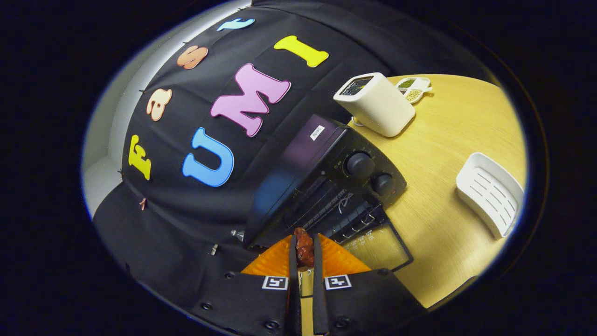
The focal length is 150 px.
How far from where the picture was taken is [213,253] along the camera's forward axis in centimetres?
73.5

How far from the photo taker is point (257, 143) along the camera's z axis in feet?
2.46

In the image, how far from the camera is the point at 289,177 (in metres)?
0.25

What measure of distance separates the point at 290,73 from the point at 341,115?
0.36m

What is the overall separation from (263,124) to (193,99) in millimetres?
460

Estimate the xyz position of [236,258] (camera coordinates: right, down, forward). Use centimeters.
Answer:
(-44.8, 65.0, 80.3)

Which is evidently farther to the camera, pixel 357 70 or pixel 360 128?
pixel 357 70

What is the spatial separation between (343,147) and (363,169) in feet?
0.14

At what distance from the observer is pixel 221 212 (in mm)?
826

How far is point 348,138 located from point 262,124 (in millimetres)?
637

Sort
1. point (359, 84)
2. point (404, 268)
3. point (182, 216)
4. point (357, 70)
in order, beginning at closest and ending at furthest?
point (404, 268) → point (359, 84) → point (357, 70) → point (182, 216)

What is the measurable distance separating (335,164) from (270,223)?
15.3 cm

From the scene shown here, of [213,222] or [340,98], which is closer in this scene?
[340,98]

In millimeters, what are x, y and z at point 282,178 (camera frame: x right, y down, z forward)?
(-39, 9, 283)

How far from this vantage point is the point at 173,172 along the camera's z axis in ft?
2.36

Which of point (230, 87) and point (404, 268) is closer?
point (404, 268)

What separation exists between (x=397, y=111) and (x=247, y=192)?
0.84m

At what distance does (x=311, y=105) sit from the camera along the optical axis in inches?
27.20

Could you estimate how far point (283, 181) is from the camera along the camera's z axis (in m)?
0.27

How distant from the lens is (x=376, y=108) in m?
0.29

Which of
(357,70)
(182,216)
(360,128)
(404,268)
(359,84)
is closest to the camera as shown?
(404,268)

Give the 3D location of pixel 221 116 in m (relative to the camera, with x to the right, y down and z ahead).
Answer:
(-0.422, -0.341, 0.652)

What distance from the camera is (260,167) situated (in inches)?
31.59
